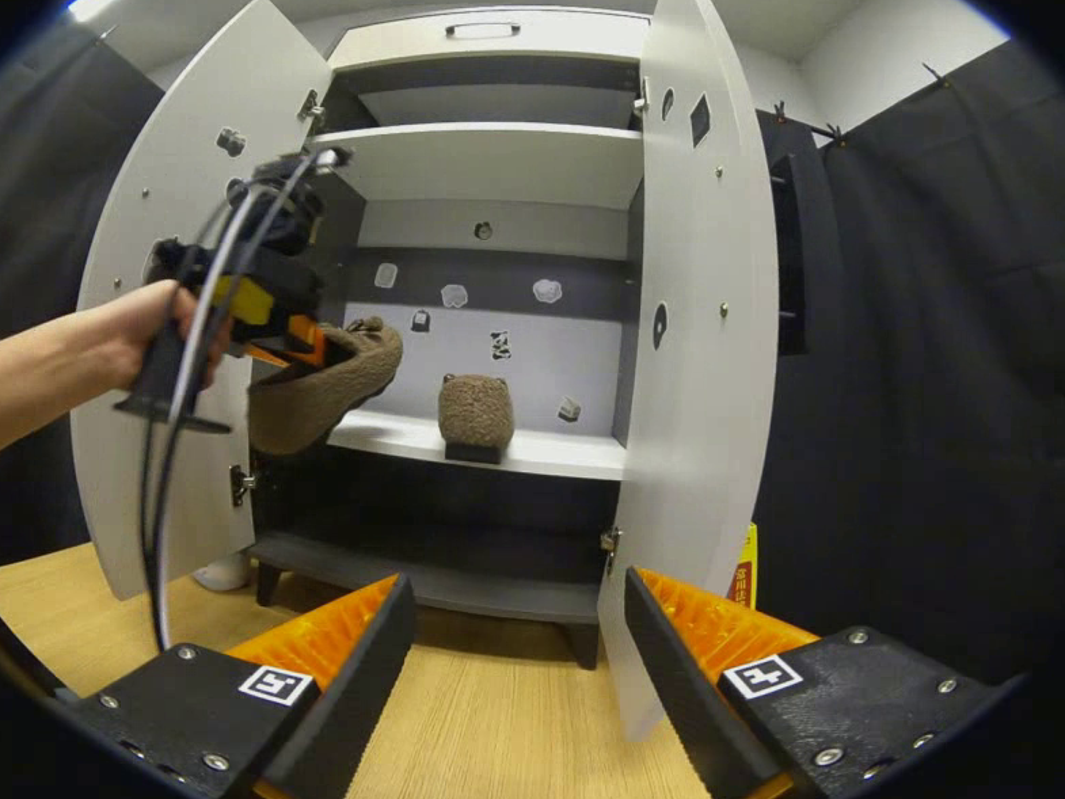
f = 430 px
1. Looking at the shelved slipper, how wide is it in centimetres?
about 7.0cm
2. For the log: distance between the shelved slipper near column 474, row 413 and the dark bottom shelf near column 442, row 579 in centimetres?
about 25.4cm
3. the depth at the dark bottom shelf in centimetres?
about 46.1cm
